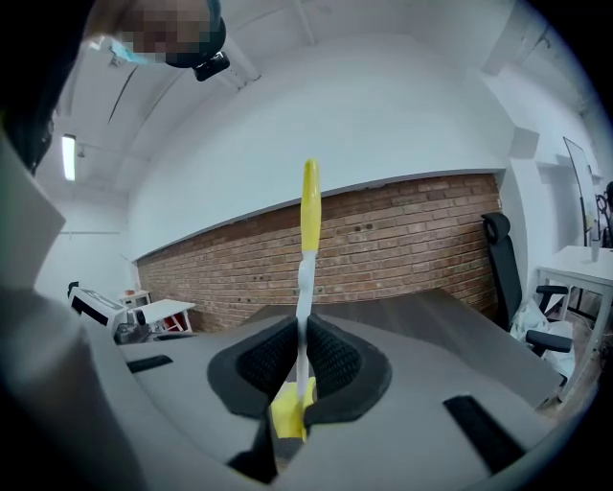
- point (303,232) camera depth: 5 in.
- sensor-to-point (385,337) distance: 3 in.
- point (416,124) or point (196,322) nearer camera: Point (416,124).
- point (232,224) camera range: 43 in.
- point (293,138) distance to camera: 31 in.
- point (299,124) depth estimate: 30 in.
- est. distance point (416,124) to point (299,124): 28 in.
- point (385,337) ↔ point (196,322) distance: 78 in.
